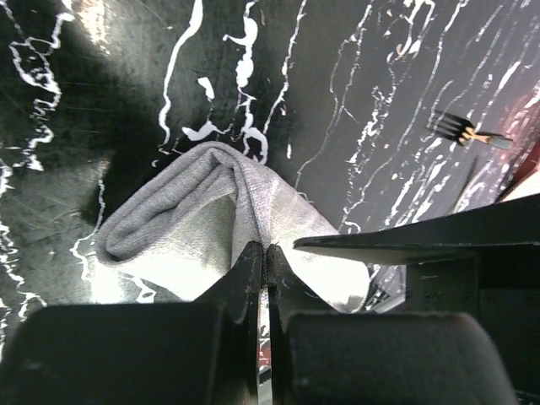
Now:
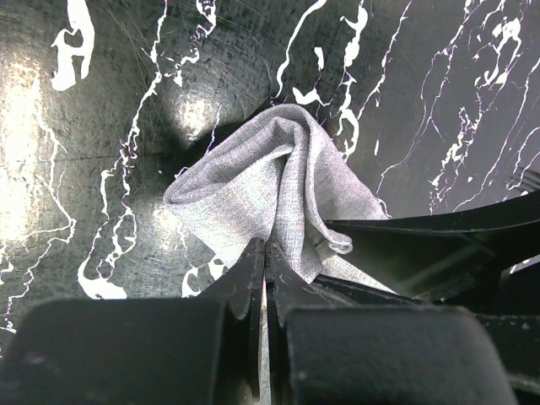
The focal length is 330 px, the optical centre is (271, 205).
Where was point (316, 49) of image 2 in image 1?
[201, 80]
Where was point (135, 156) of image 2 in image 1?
[14, 250]
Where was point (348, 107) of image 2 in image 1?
[252, 126]
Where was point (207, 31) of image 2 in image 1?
[51, 103]
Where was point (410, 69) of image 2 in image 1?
[315, 67]
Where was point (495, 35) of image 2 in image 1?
[407, 4]
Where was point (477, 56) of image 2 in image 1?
[388, 32]
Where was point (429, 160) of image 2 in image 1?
[344, 144]
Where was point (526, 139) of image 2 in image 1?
[438, 95]
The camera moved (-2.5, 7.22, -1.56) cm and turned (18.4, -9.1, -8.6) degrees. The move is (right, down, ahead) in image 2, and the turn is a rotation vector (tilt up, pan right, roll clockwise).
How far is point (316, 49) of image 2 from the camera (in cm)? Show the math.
In image 1: (201, 80)
Lens distortion: small
With the camera's turn undone = (201, 80) rotated by (-18.4, 9.1, 8.6) degrees = (268, 188)
Disparity in y = 188 - 49 = 139 px
Pixels from centre = 188 - 205 = -17 px
Depth = (focal length * move down - pixels from centre * move ahead) / disparity = (330 * 7.22 - (-17) * (-1.56)) / 139 = (2382.6 - 26.52) / 139 = 2356.08 / 139 = 17.0 cm
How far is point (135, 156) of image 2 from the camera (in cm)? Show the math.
In image 1: (14, 250)
Lens distortion: small
With the camera's turn undone = (14, 250) rotated by (-18.4, 9.1, 8.6) degrees = (63, 319)
Disparity in y = 319 - 156 = 163 px
Pixels from centre = 319 - 205 = 114 px
Depth = (focal length * move down - pixels from centre * move ahead) / disparity = (330 * 7.22 - 114 * (-1.56)) / 163 = (2382.6 - (-177.84)) / 163 = 2560.44 / 163 = 15.7 cm
